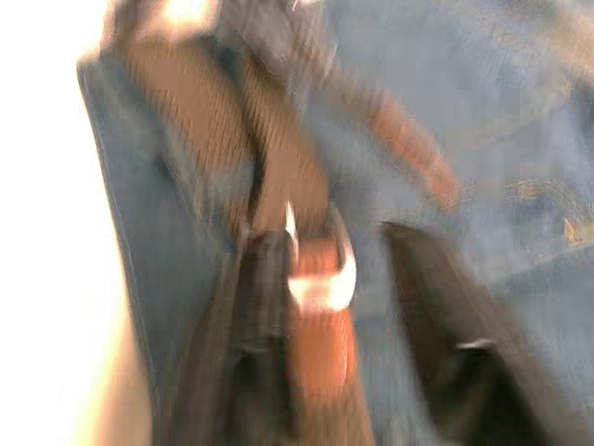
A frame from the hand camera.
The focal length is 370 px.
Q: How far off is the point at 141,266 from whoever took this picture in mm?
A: 113 millimetres.
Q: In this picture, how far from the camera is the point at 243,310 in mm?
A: 63 millimetres.
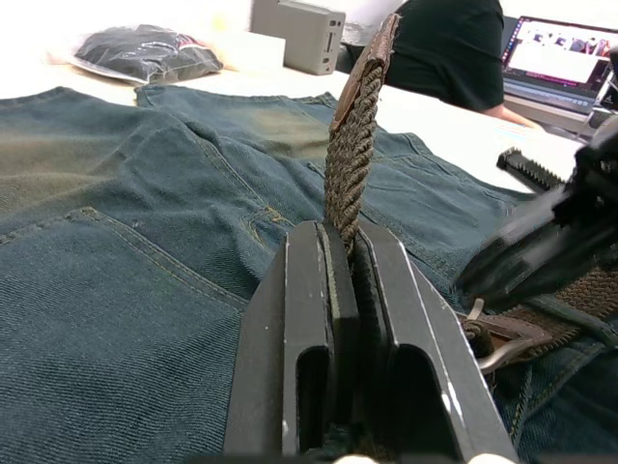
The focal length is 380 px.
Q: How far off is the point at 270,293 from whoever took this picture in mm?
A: 66 millimetres.
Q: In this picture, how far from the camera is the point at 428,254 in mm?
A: 245 millimetres.
